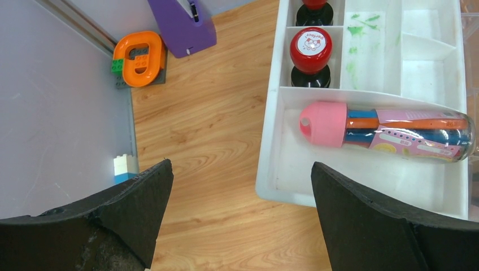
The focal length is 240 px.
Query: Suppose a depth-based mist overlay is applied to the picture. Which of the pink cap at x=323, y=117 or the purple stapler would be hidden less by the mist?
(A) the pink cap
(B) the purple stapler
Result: A
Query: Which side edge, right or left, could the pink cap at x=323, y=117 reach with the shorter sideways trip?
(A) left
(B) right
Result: B
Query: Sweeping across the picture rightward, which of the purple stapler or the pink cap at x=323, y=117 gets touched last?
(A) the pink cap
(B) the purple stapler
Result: A
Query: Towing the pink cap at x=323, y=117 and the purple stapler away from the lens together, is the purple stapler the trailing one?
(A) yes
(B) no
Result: B
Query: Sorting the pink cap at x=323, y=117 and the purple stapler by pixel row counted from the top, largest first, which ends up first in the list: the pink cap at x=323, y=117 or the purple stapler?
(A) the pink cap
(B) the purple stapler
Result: A
